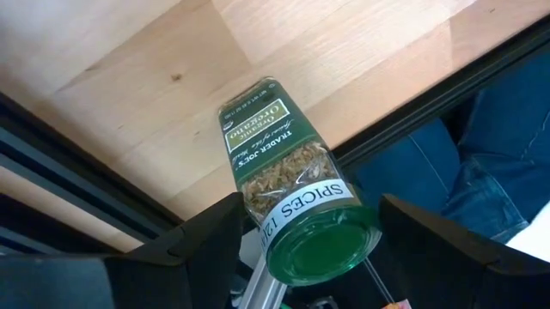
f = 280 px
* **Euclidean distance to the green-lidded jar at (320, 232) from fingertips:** 0.7 in
